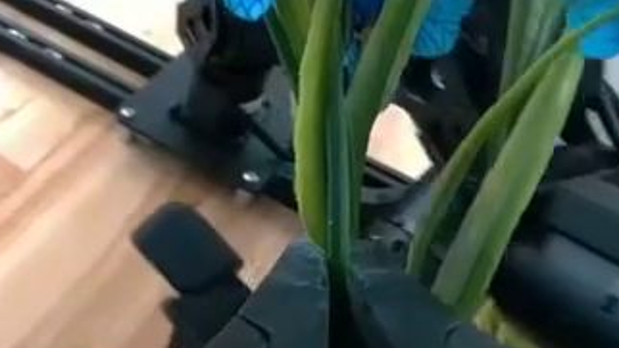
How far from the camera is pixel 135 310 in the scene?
38.8 centimetres

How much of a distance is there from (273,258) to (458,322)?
1.233 feet

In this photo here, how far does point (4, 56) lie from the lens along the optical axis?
49.5cm

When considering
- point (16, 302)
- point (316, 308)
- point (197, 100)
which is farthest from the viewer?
point (197, 100)

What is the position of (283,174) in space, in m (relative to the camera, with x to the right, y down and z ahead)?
(-0.020, 0.000, 0.472)

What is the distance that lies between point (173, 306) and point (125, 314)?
0.138 m

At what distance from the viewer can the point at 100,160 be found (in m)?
0.456

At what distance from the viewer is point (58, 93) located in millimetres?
487

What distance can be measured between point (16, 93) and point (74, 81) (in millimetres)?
44

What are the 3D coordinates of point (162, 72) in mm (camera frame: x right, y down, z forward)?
(-120, -83, 499)

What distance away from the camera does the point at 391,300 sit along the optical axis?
8.2 cm

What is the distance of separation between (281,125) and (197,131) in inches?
2.55

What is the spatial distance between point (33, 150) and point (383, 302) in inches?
16.53

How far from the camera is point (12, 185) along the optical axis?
1.373 feet

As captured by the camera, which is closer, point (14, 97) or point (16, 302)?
point (16, 302)

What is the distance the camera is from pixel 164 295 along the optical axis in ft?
1.317

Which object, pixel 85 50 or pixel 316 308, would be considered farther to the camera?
pixel 85 50

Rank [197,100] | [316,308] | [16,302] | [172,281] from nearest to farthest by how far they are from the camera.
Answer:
[316,308]
[172,281]
[16,302]
[197,100]

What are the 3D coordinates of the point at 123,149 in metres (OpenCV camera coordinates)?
(-0.142, -0.019, 0.469)

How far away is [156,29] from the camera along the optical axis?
1.853 ft

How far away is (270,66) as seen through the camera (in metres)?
0.427

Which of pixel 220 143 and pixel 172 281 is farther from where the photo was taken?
pixel 220 143

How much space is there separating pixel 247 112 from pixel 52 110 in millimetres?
154
